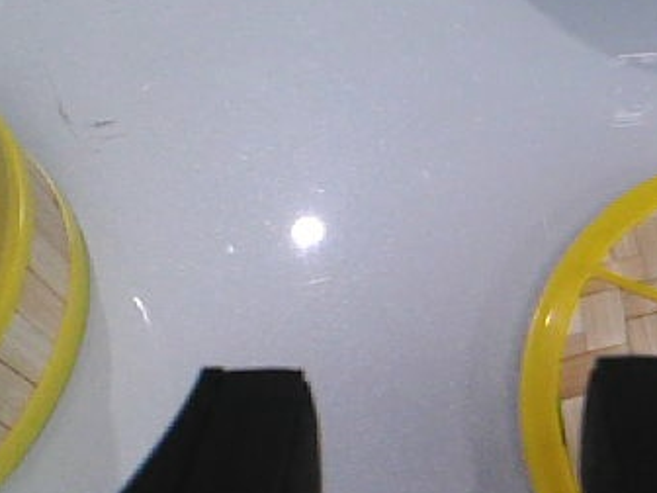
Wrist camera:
(1) Which is further into the scene, the spot at x=280, y=431 or the spot at x=429, y=276?
Solution: The spot at x=429, y=276 is farther.
(2) Camera-to-spot at x=585, y=128 range? Measure in m.
Solution: Close to 0.424m.
(3) How far from the camera would you say the spot at x=40, y=192 is? Measure in m.
Solution: The depth is 0.412m.
(4) What distance is the spot at x=42, y=276 from the camera at? Measure in m.
Solution: About 0.393m.
